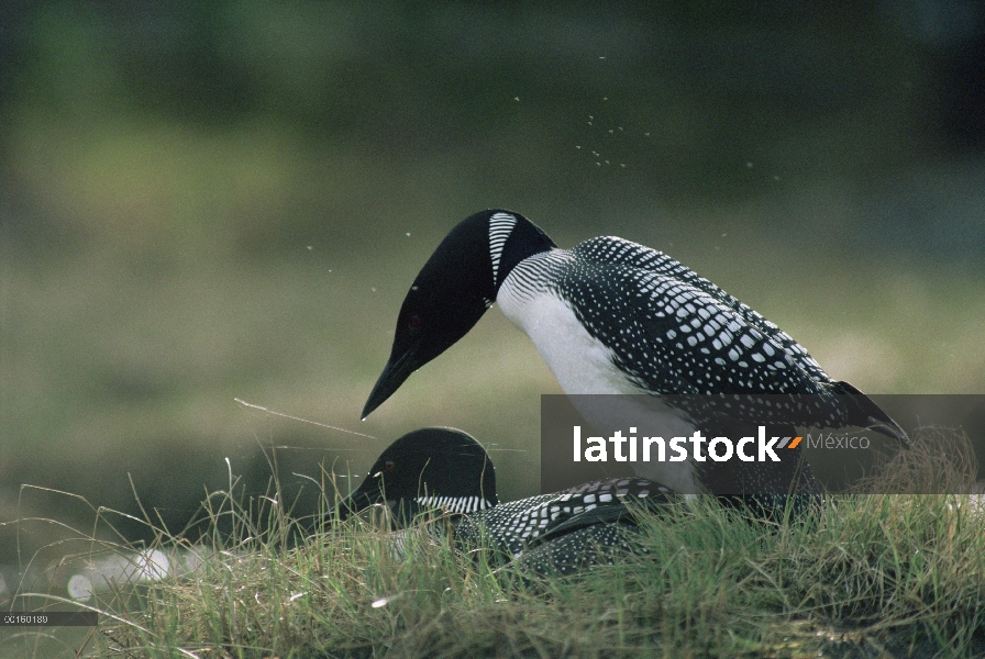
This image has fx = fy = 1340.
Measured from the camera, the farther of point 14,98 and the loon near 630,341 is point 14,98.
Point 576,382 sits 134.1 cm from the camera.
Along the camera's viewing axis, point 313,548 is 125.8 cm out.
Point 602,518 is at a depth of 128.3 cm.
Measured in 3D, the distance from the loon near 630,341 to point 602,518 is 17.5 cm.
